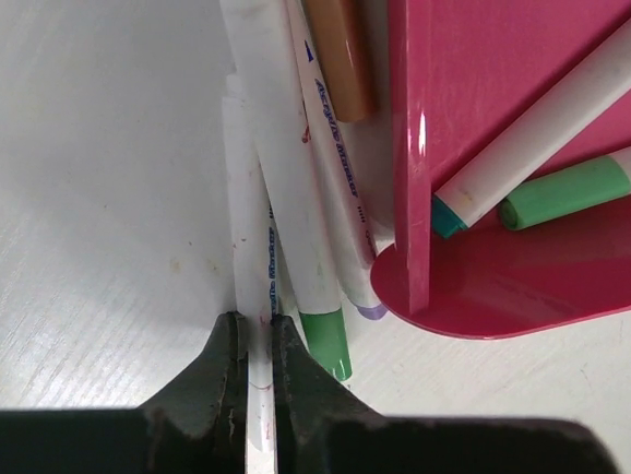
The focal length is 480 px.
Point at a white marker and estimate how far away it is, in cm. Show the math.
Position in the image: (460, 213)
Opposite edges: (554, 87), (586, 124)
Size in pixels = sqrt((586 - 554)**2 + (124 - 87)**2) = 49 px
Physical size ~ 1.2 cm
Depth = focal length * physical size / size in pixels = 480 * 1.2 / 49 = 11.8 cm
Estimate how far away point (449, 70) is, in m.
0.115
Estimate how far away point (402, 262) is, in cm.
11.2
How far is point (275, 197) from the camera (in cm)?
12.5
